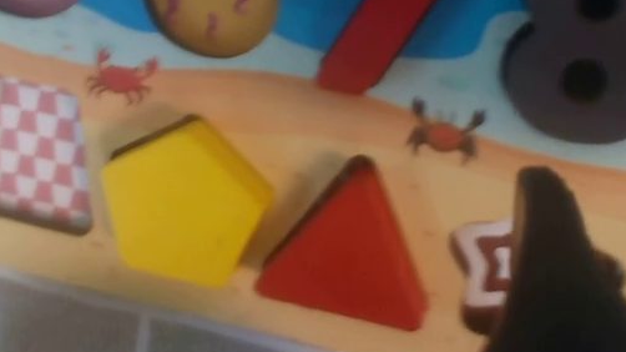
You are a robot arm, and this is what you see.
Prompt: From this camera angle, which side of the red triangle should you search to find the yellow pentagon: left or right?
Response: left

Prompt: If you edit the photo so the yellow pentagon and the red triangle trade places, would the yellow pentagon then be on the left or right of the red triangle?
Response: right

